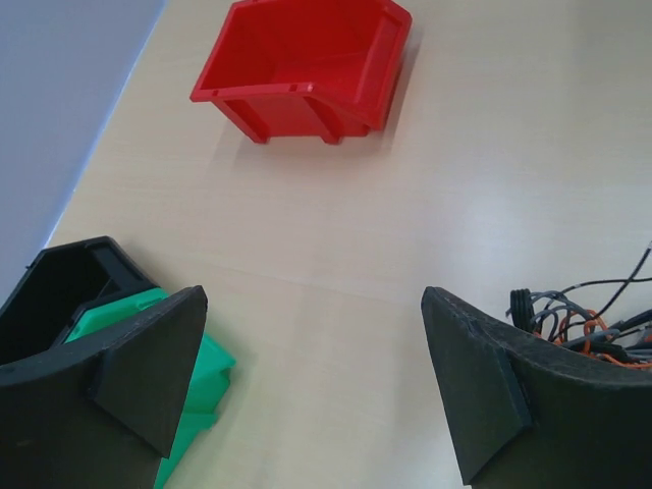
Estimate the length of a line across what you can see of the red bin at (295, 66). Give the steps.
True span: about 18.7 cm
Edges: (202, 71), (397, 71)
Apparent span = 397 - 202 = 195 px
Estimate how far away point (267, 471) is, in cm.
29.5
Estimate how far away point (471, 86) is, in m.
0.338
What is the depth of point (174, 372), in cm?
12.0
